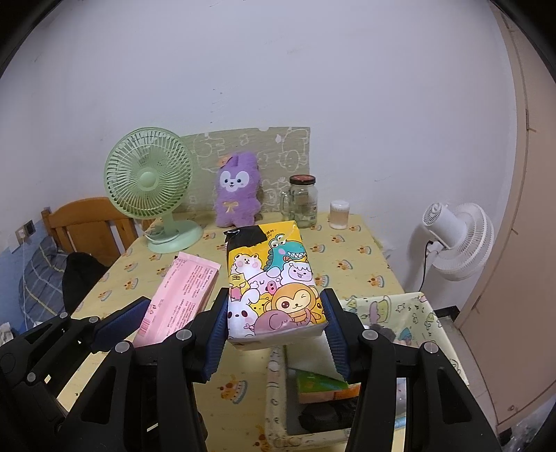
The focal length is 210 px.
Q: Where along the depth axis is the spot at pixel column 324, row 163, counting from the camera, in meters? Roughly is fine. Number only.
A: 0.63
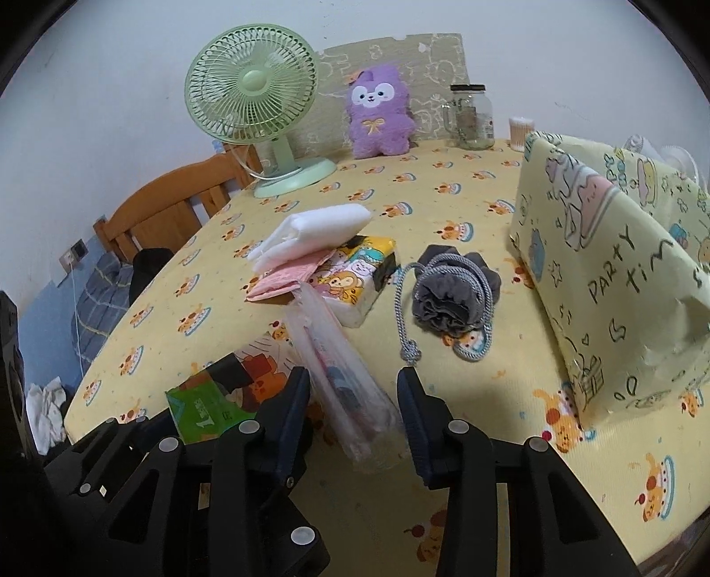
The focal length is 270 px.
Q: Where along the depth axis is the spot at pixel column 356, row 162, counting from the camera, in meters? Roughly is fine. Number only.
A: 0.53
